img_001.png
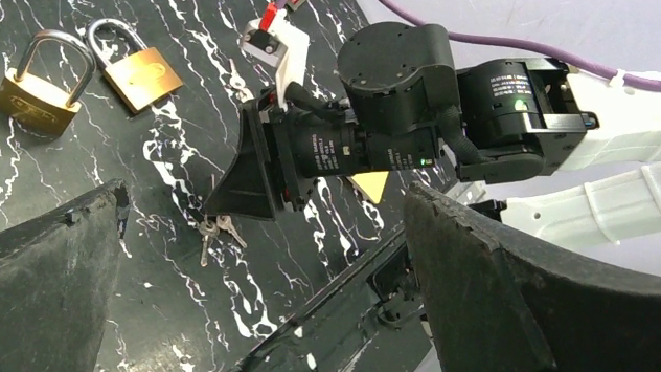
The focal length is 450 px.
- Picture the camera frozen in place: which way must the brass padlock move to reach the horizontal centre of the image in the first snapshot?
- Right
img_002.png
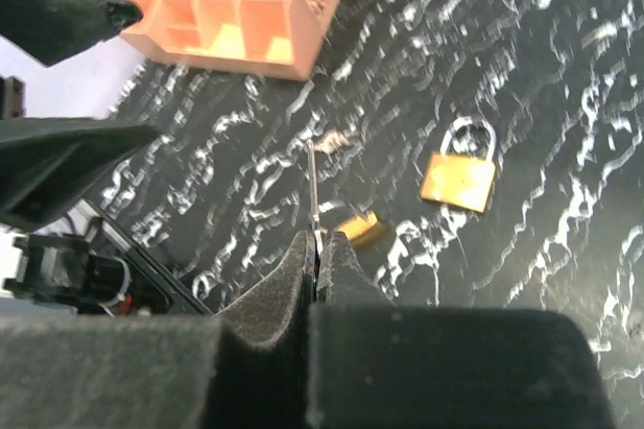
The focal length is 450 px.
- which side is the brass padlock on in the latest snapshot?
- Right
